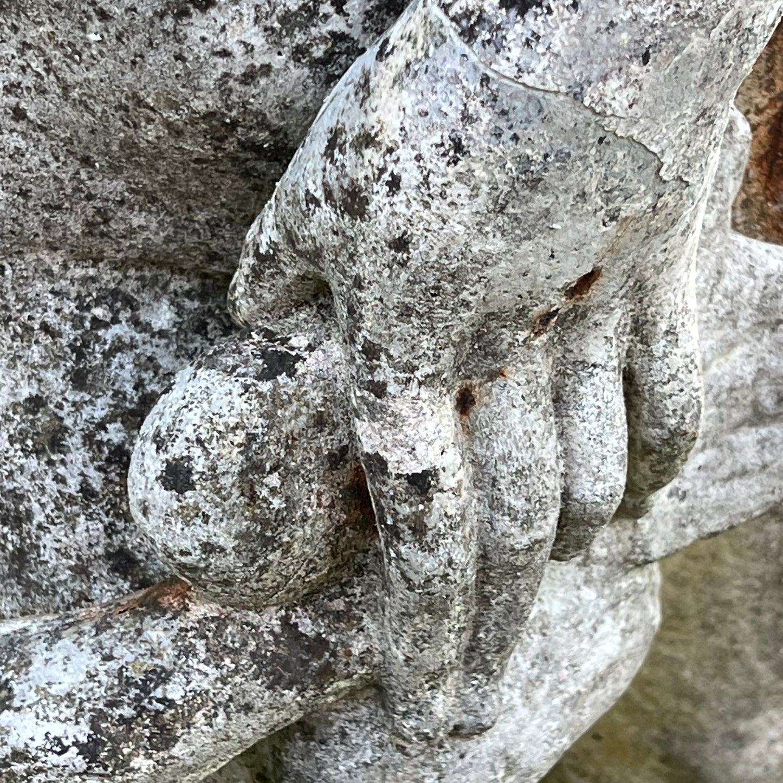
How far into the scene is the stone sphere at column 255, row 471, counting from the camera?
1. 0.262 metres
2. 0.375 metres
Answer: 2.
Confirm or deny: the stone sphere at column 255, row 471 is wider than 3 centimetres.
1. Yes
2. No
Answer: 1.
